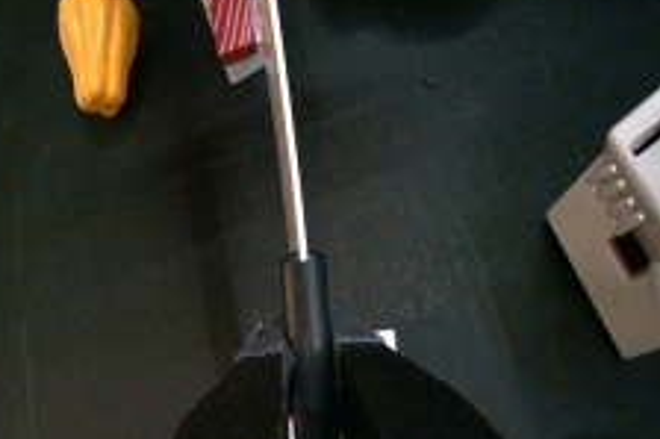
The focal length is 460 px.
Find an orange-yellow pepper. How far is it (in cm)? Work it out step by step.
Position in the image: (98, 25)
Opposite edges: (63, 48), (137, 48)
Apparent size = 137 - 63 = 74 px
True size ≈ 4.9 cm
Distance from the camera = focal length * true size / apparent size = 460 * 4.9 / 74 = 30.5 cm
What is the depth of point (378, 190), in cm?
30.2
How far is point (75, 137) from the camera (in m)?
0.342
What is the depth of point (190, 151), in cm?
32.7
